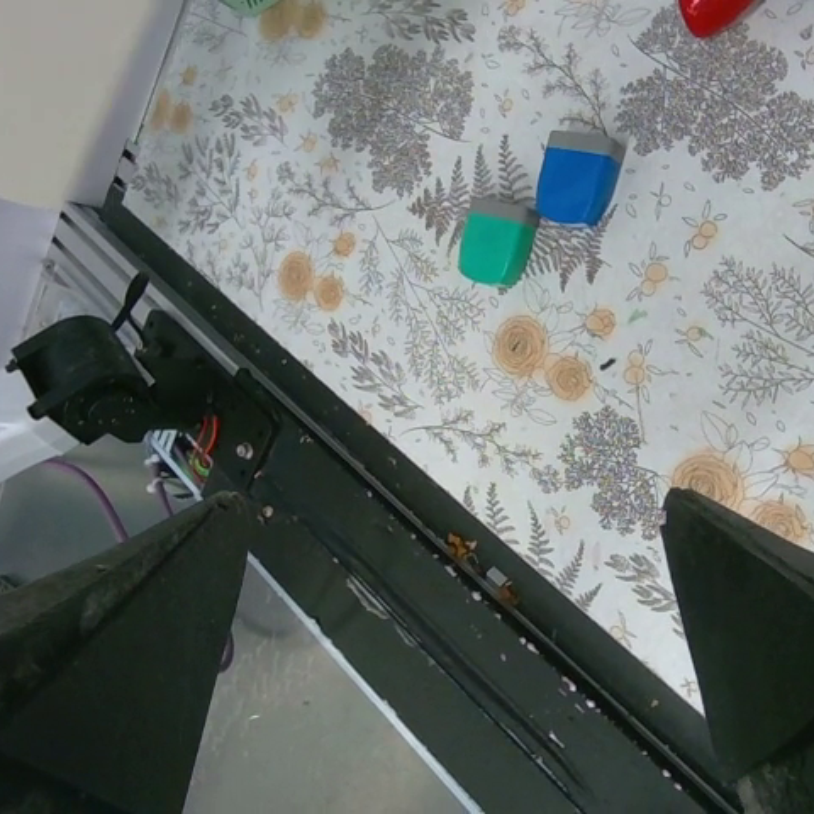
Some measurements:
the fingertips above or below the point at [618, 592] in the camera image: above
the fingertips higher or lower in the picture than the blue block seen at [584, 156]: lower
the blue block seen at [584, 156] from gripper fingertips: 13in
